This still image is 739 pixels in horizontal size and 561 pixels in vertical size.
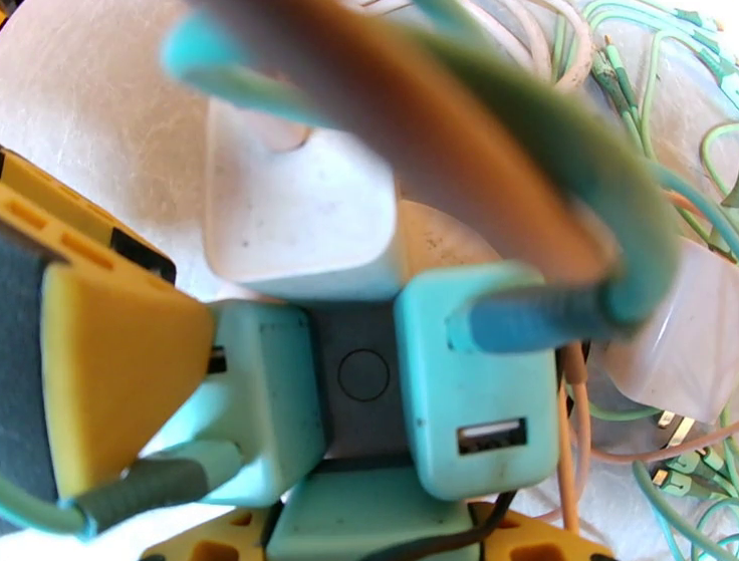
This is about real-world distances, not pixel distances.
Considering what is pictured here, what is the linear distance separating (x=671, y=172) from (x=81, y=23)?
0.359m

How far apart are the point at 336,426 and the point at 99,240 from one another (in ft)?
0.262

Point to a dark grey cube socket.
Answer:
(362, 372)

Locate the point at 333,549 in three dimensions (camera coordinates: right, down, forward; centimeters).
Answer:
(-0.6, 4.7, 6.3)

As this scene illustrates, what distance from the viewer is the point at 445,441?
6.7 centimetres

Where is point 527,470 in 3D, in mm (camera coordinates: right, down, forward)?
(28, 33, 65)

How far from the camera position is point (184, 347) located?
62 mm

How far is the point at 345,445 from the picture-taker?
109 mm

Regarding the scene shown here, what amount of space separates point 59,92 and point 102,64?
4.0cm

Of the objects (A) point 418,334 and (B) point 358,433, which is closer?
(A) point 418,334

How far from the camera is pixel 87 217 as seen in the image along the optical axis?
88 mm

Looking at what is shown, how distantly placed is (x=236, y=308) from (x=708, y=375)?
134 mm

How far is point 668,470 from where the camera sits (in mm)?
118

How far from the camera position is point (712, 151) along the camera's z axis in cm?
13.5

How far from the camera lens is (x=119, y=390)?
4.6cm

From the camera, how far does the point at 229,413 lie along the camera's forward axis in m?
0.070

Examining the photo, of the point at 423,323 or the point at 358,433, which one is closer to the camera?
the point at 423,323

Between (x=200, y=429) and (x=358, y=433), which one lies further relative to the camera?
(x=358, y=433)

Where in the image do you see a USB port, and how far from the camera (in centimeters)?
[493, 436], 6.6 centimeters
